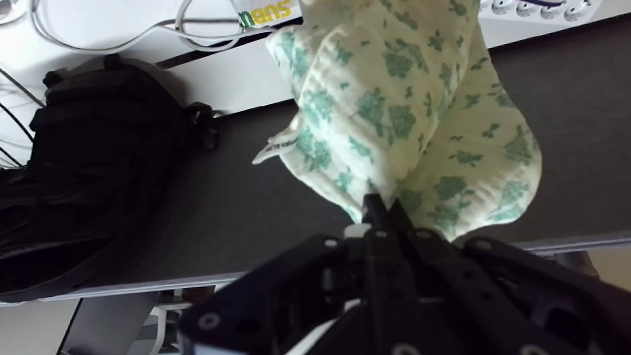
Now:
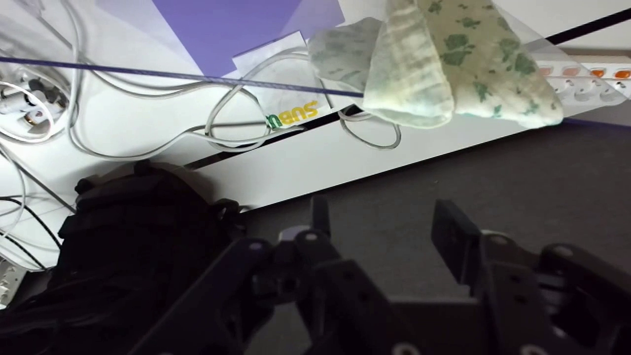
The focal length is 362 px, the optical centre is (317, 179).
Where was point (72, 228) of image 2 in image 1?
[43, 120]
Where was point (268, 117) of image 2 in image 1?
[240, 14]
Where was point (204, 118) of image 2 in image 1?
[175, 11]
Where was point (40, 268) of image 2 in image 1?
[15, 165]
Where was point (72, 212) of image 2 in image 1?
[42, 106]
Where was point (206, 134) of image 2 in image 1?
[177, 28]
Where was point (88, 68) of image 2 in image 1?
out of view
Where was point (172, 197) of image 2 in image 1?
[144, 96]
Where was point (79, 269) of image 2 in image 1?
[53, 159]
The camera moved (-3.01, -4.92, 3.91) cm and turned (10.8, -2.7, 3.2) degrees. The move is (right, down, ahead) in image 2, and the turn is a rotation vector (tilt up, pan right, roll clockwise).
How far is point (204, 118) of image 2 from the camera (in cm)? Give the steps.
In image 1: (175, 11)
Lens distortion: small
Corrected for the turn = (175, 11) rotated by (-10.8, 2.7, -3.2) degrees = (196, 97)
Shift in y = 97 − 118 = -21 px
Pixels from centre = 97 − 179 = -82 px
Depth = (focal length × move down − pixels from centre × move ahead) / shift = (362 × (-4.92) − (-82) × 3.91) / (-21) = (-1781.04 − (-320.62)) / (-21) = -1460.42 / (-21) = 69.5 cm
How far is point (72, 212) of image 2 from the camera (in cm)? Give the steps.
In image 1: (42, 106)
Lens distortion: small
Corrected for the turn = (42, 106) rotated by (-10.8, 2.7, -3.2) degrees = (70, 191)
Shift in y = 191 − 212 = -21 px
Pixels from centre = 191 − 179 = 12 px
Depth = (focal length × move down − pixels from centre × move ahead) / shift = (362 × (-4.92) − 12 × 3.91) / (-21) = (-1781.04 − 46.92) / (-21) = -1827.96 / (-21) = 87.0 cm
